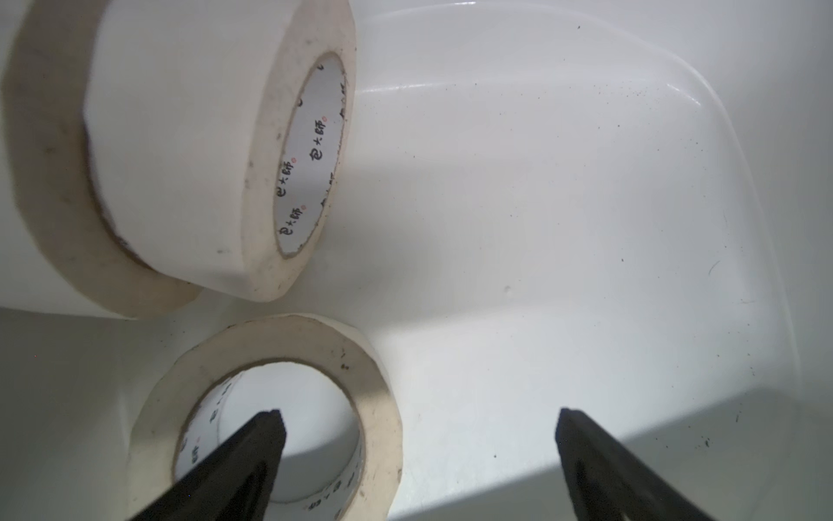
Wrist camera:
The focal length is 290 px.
Q: In the image from the wrist camera, what shift lines the gripper up on the roll near (218, 109)?
A: left: 5 centimeters, up: 9 centimeters
